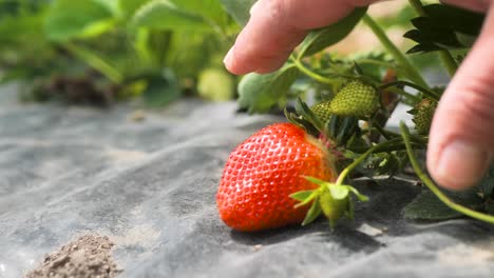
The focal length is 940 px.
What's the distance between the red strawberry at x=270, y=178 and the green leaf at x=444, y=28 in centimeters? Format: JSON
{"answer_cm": 8.0}
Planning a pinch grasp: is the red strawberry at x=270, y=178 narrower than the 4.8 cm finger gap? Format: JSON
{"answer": true}
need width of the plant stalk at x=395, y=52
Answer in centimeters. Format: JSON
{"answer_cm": 0.4}
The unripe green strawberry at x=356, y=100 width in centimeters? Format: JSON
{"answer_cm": 1.3}
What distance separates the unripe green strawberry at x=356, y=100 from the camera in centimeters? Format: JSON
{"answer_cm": 32.9}
